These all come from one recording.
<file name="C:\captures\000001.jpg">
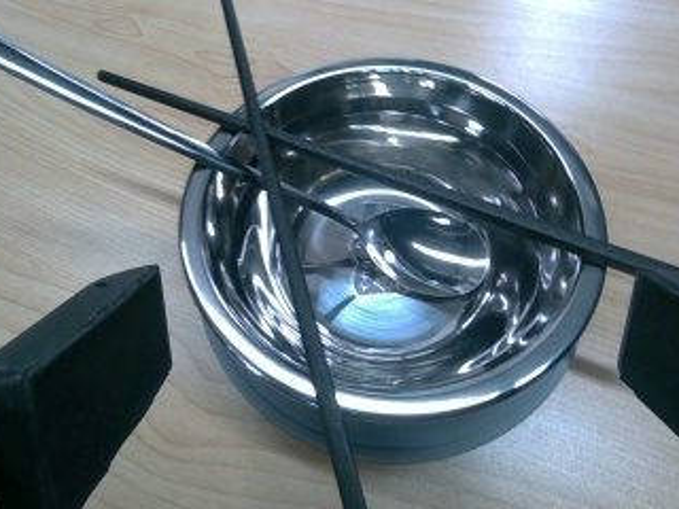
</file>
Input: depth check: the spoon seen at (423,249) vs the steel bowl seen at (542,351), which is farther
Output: The spoon
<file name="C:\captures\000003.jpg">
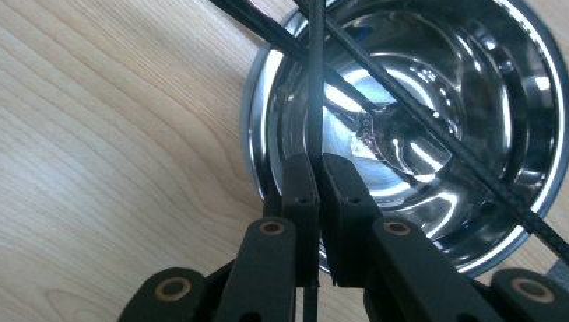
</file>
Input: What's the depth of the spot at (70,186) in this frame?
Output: 16.8 cm
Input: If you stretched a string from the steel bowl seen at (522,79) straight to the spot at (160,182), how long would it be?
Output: 18.6 cm
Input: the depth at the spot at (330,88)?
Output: 15.7 cm
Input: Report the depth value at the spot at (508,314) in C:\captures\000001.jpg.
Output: 15.4 cm
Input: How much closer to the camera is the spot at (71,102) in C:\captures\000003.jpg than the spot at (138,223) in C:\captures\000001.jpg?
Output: 4.4 cm
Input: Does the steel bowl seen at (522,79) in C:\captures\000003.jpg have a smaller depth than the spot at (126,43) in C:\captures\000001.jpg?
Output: Yes
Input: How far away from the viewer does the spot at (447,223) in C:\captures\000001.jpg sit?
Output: 17.9 cm
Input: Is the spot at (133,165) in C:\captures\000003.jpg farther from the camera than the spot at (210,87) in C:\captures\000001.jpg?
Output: No
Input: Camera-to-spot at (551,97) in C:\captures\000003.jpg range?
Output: 12.7 cm
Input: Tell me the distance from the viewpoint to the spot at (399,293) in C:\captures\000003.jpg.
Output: 5.6 cm
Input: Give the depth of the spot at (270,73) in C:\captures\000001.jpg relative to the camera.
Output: 25.2 cm
